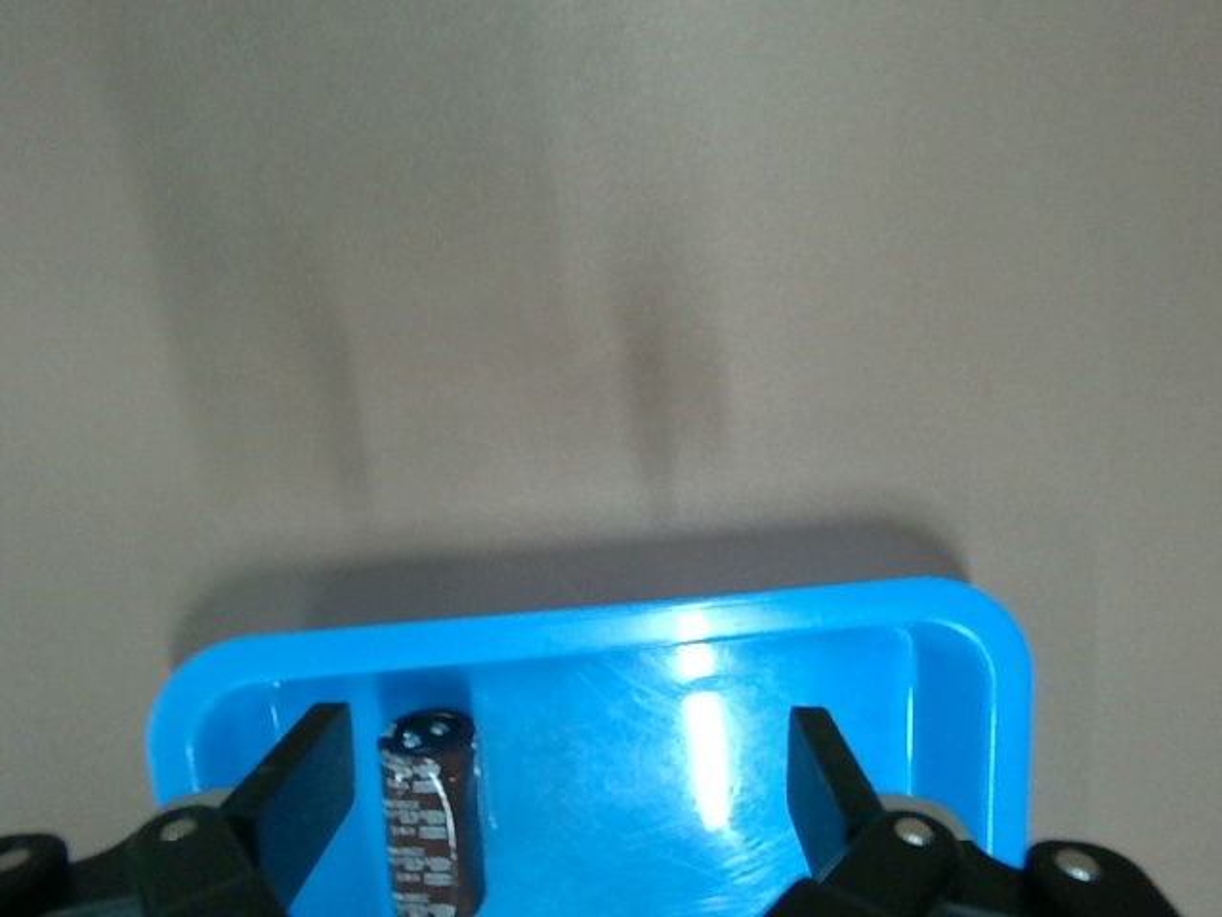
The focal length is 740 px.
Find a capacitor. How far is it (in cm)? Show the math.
Pixel: (428, 812)
Opposite edges: (384, 817), (475, 811)
Span in the image = √((475 - 384)² + (817 - 811)²) = 91 px
Physical span ≈ 2.7 cm
Depth = focal length · physical span / span in the image = 740 · 2.7 / 91 = 22.0 cm
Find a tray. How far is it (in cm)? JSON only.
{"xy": [632, 633], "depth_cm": 21.1}
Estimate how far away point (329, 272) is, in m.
0.217
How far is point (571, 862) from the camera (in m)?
0.257
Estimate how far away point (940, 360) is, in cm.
23.3
